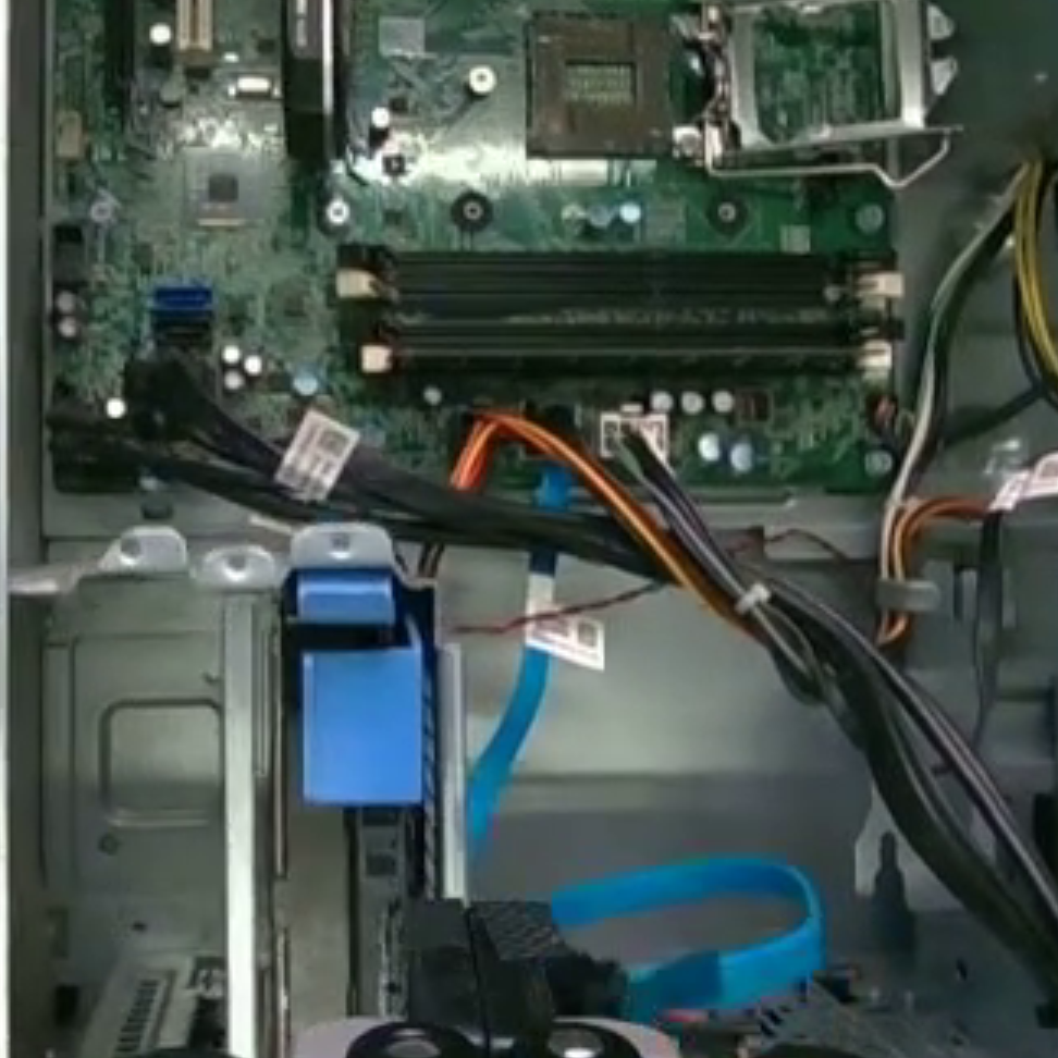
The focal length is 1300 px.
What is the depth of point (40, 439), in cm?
33.8
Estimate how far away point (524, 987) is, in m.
0.139
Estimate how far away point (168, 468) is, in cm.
31.4
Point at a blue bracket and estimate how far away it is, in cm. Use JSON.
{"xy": [364, 693], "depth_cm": 22.5}
